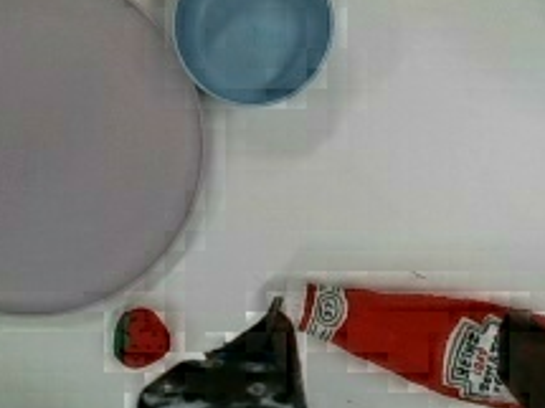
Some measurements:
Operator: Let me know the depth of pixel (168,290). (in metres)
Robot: 0.570 m
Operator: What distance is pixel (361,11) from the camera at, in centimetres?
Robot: 58.2 cm
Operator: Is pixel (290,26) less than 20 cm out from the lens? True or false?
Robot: False
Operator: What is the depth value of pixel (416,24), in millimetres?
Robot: 584 mm
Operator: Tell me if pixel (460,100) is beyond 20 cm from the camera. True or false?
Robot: True
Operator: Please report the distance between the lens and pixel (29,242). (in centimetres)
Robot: 56.7 cm
